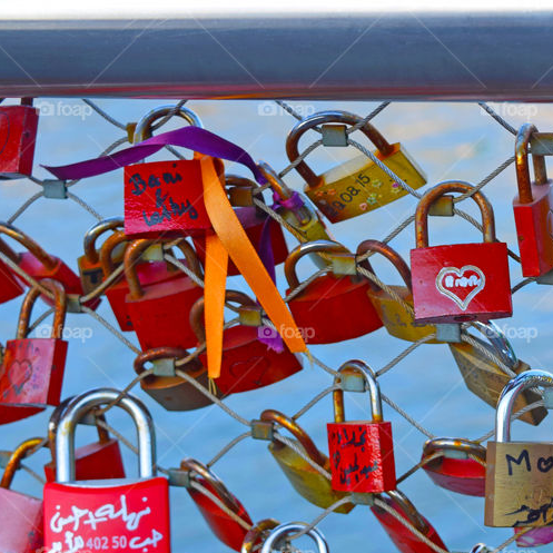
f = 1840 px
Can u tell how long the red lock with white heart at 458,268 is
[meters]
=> 0.056 m.
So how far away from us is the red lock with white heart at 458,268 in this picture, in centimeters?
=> 73.0 cm.
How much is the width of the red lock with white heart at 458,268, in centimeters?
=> 3.9 cm.
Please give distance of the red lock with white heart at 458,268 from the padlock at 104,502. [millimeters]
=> 181 mm.
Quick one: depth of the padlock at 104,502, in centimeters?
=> 76.7 cm.
